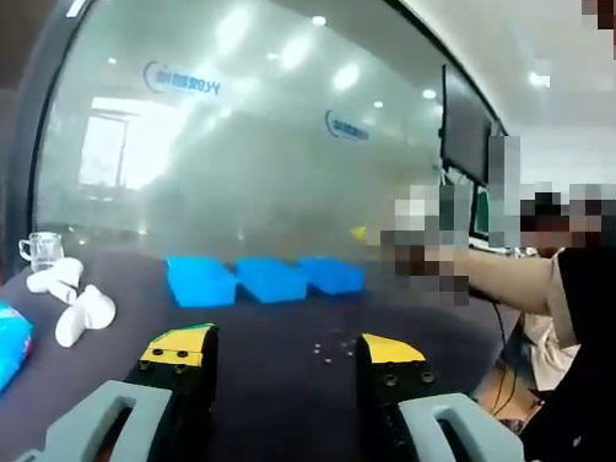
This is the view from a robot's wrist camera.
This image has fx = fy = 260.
### Tell me if the point at column 463, row 123 is nearer to the camera than 40 centimetres.
(A) Yes
(B) No
B

### Tell me if the point at column 108, row 336 is nearer to the camera than 10 centimetres.
(A) No
(B) Yes
A

### Tell me if the point at column 482, row 185 is nearer to the camera than 82 centimetres.
(A) No
(B) Yes
A

### Tell me if the point at column 350, row 211 is nearer to the camera than 200 centimetres.
(A) Yes
(B) No
A

### Tell me if the point at column 497, row 118 is nearer to the camera than 600 centimetres.
(A) No
(B) Yes
B

### Tell me if the point at column 223, row 18 is nearer to the camera than 100 centimetres.
(A) Yes
(B) No
A

### Depth reading at the point at column 246, row 398?
(A) 47.6 centimetres
(B) 22.8 centimetres
B

